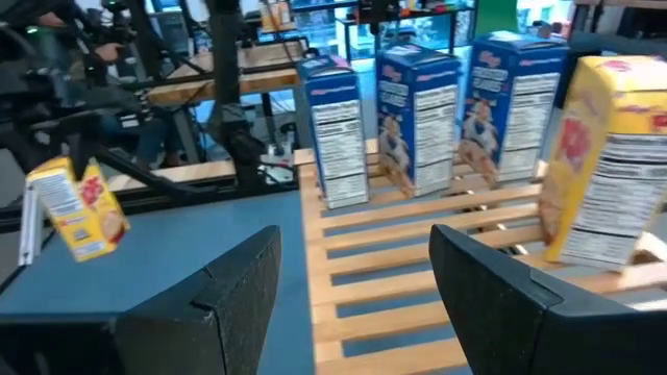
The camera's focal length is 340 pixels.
Input: In three-dimensional space, how far apart are the surface at <525, 227> and the surface at <94, 226>? [cm] A rough figure will do. Answer in JSON.
Output: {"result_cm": 47}
Input: In three-dimensional space, how far apart are the surface at <585, 42> and the surface at <575, 32>? [cm] A rough figure will do. Answer in JSON.
Output: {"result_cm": 30}
Input: In three-dimensional space, how far apart are the surface at <45, 61> and the surface at <58, 286>? [cm] A rough figure will do. Answer in JSON.
Output: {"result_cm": 34}
Input: What distance is the surface at <585, 42> from the camera at? [cm] A rough figure will do. Answer in JSON.
Output: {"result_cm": 290}
Input: The surface at <45, 61> — depth? [cm] A rough figure will do. Answer in JSON.
Output: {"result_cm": 39}
Input: Give the depth of the surface at <287, 159> relative to the camera. [cm] A rough figure will do. Answer in JSON.
Output: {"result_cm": 75}
Input: How far from the camera would you say the surface at <575, 32> is? [cm] A rough figure will do. Answer in JSON.
Output: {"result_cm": 312}
